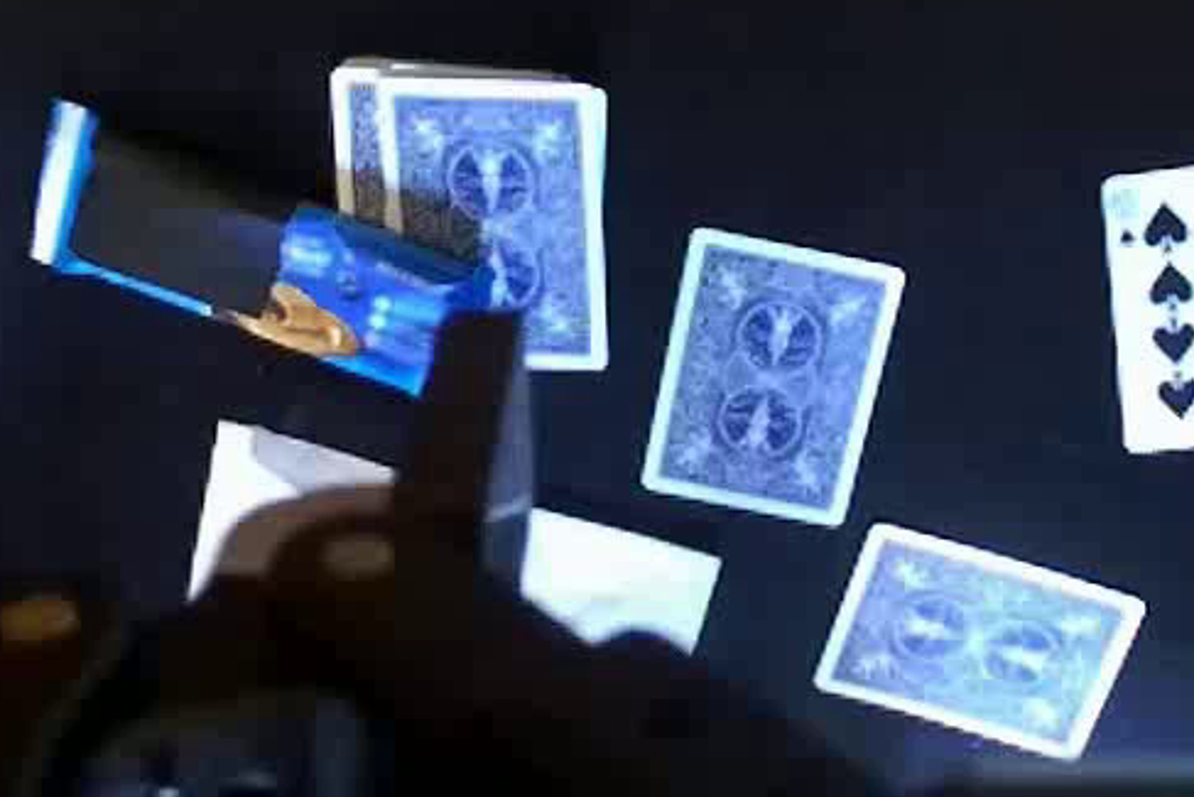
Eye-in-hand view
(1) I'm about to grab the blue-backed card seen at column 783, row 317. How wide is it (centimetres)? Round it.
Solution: Close to 6cm.
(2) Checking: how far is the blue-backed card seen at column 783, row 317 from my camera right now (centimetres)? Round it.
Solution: Around 54cm.
